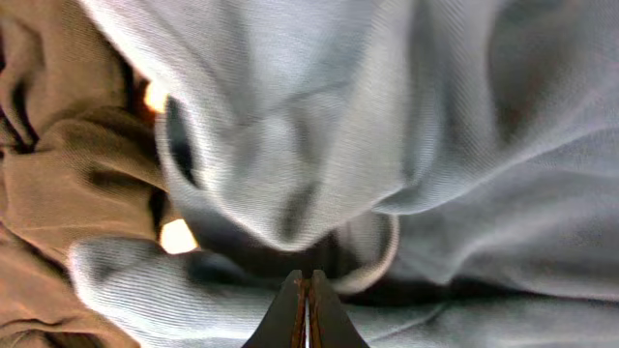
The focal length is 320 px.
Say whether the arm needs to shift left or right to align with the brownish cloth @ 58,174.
Left.

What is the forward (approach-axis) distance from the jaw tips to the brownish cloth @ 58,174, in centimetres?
5.0 centimetres.

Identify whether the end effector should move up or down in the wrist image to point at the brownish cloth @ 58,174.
Up.

